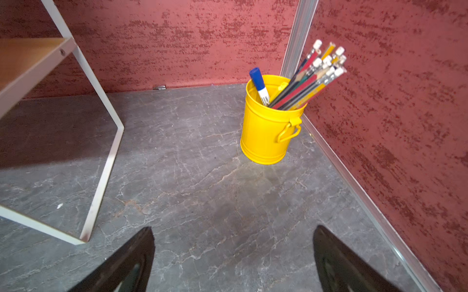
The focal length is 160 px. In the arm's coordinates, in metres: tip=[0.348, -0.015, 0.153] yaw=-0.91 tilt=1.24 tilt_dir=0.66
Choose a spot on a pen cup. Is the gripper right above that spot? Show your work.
Pen cup: at (270, 127)
Where the gripper would land: (230, 278)
Offset right in the image ≈ 0.055 m
Offset up in the image ≈ 0.156 m
Image right, in the arm's axes = (cos(yaw), sin(yaw)) = (cos(-0.91), sin(-0.91)) = (0.614, -0.790)
Image up, in the arm's axes = (-sin(yaw), cos(yaw)) = (0.790, 0.614)
Move = offset right · image right + offset up · image up = 0.055 · (0.614, -0.790) + 0.156 · (0.790, 0.614) = (0.157, 0.052) m
New position = tip + move = (0.348, -0.015) + (0.157, 0.052) = (0.505, 0.037) m
Distance to move = √(0.157² + 0.052²) = 0.165 m
Lined up (within 0.02 m)? 0.165 ≥ 0.02, so no
